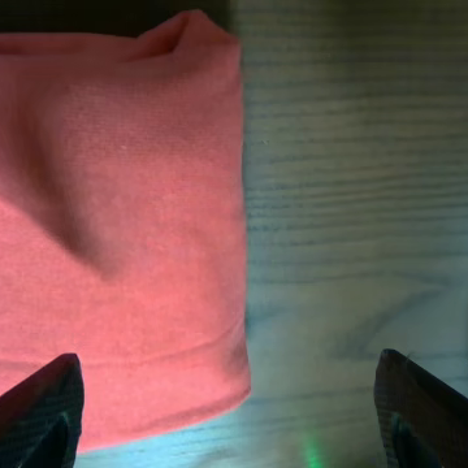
* **the coral-red cloth @ (29,207) lateral offset:** Left by 5.2 cm.
* **range to the coral-red cloth @ (29,207):** 11.0 cm.
